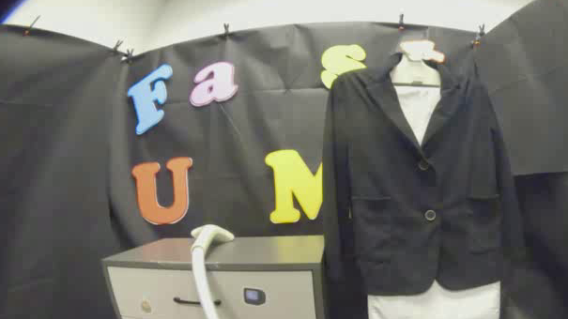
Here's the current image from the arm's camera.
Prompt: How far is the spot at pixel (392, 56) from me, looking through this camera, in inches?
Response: 28.3

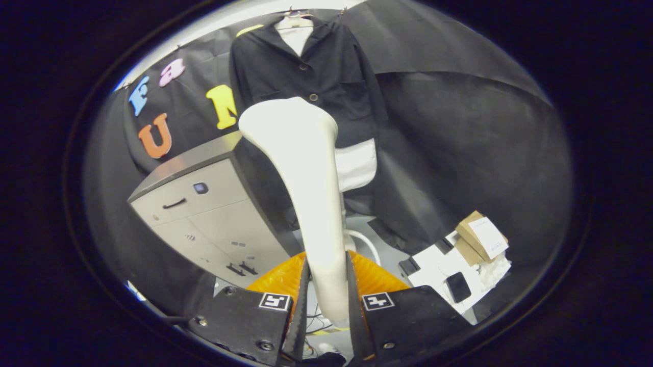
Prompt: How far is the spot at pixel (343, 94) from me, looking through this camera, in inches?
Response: 16.0

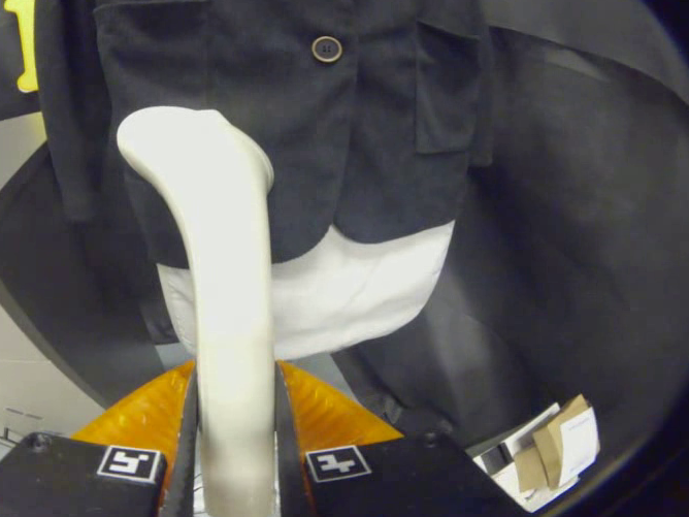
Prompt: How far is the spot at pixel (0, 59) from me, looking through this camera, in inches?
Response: 9.6

